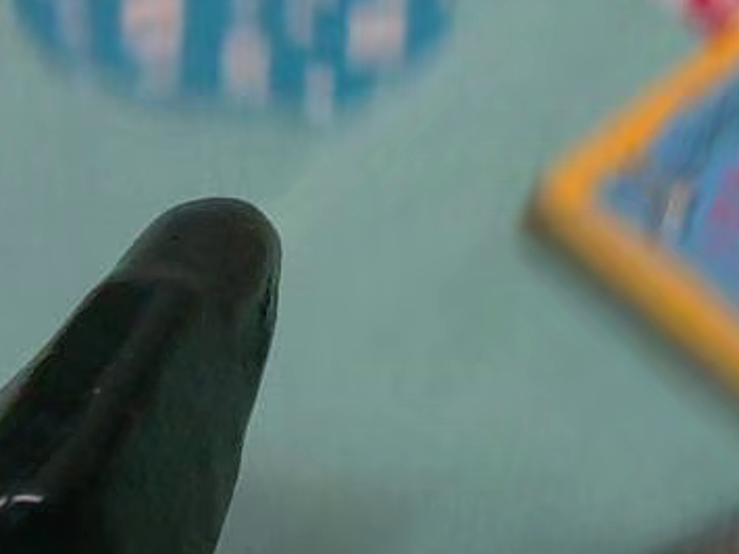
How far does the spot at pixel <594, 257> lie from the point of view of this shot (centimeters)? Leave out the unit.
18.5

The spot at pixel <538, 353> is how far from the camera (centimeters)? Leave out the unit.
17.5

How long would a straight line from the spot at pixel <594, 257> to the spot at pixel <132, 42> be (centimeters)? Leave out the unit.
12.6

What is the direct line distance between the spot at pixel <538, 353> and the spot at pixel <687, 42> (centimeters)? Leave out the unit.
13.3

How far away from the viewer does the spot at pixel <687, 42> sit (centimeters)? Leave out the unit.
25.0

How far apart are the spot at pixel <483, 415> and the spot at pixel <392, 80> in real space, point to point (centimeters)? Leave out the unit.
9.7

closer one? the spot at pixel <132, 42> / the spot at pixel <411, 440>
spot at pixel <411, 440>

